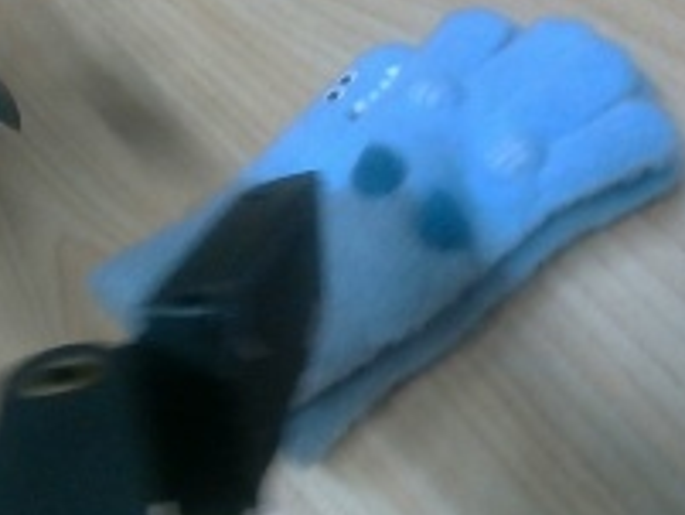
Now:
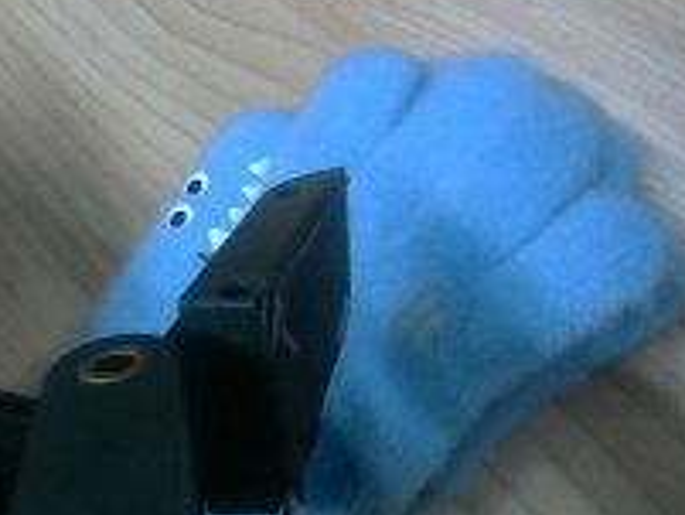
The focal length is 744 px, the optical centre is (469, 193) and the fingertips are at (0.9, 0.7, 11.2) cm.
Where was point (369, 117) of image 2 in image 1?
[474, 49]
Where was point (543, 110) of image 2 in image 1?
[598, 53]
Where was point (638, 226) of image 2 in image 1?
[657, 121]
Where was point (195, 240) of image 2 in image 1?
[349, 114]
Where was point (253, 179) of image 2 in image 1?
[388, 76]
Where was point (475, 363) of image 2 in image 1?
[540, 191]
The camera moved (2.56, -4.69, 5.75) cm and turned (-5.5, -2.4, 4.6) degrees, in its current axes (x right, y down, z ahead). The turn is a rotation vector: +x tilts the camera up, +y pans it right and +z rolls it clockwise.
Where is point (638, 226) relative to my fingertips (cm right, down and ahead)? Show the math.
Match in image 1: (657, 121)
Lens distortion: small
Corrected for the turn = (657, 121) rotated by (5.5, 2.4, -4.6) degrees = (684, 30)
Parallax in y = 30 − 226 = -196 px
Pixels from centre = 30 − 193 = -163 px
Depth = (focal length × move down − pixels from centre × move ahead) ÷ parallax = (744 × (-4.69) − (-163) × 5.75) ÷ (-196) = (-3489.36 − (-937.25)) ÷ (-196) = -2552.11 ÷ (-196) = 13.0 cm
Right of the camera = (x − centre x) × depth ÷ focal length = (638 − 469) × 13.0 ÷ 744 = 3.0 cm
Down from the camera = (y − centre y) × depth ÷ focal length = (226 − 193) × 13.0 ÷ 744 = 0.6 cm
Offset = (right, down, depth) − fingertips = (3.0, 0.6, 13.0) − (0.9, 0.7, 11.2) = (2.1, -0.1, 1.8) cm
If I closed now, would that point be between the fingertips? no
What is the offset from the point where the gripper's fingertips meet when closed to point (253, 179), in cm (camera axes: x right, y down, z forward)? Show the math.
Match in image 1: (388, 76)
Lens distortion: small
Corrected for the turn = (388, 76) rotated by (5.5, 2.4, -4.6) degrees = (406, 8)
Parallax in y = 8 − 179 = -171 px
Pixels from centre = 8 − 193 = -185 px
Depth = (focal length × move down − pixels from centre × move ahead) ÷ parallax = (744 × (-4.69) − (-185) × 5.75) ÷ (-171) = (-3489.36 − (-1063.75)) ÷ (-171) = -2425.61 ÷ (-171) = 14.2 cm
Right of the camera = (x − centre x) × depth ÷ focal length = (253 − 469) × 14.2 ÷ 744 = -4.1 cm
Down from the camera = (y − centre y) × depth ÷ focal length = (179 − 193) × 14.2 ÷ 744 = -0.3 cm
Offset = (right, down, depth) − fingertips = (-4.1, -0.3, 14.2) − (0.9, 0.7, 11.2) = (-5.0, -1.0, 3.0) cm
If I closed now, would that point be between the fingertips? no
